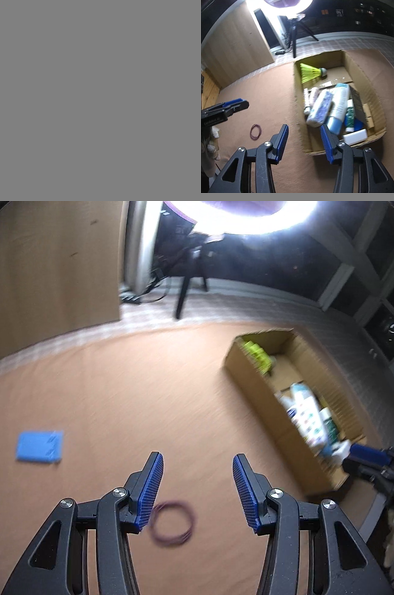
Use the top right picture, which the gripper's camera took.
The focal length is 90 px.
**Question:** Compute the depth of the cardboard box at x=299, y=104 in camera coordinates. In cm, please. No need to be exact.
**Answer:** Around 20 centimetres.

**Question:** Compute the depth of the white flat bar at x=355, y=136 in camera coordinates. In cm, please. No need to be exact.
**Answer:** Around 13 centimetres.

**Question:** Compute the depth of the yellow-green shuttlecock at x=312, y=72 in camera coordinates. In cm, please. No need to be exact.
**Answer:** Around 26 centimetres.

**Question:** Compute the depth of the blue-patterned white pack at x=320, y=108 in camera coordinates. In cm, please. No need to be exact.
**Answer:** Around 17 centimetres.

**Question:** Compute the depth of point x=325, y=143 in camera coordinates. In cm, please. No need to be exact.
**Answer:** Around 9 centimetres.

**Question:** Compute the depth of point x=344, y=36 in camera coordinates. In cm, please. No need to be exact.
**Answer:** Around 42 centimetres.

